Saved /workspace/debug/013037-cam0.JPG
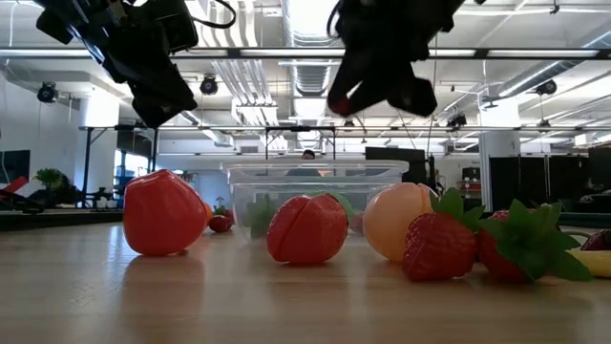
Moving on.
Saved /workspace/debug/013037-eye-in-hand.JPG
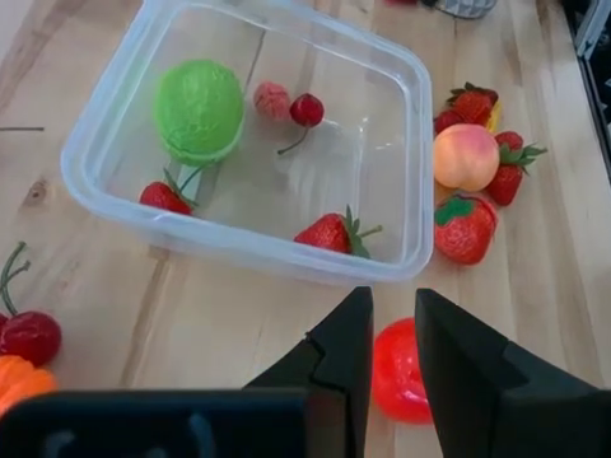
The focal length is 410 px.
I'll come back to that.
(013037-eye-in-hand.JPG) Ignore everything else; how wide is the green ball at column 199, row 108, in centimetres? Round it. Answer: 5 cm
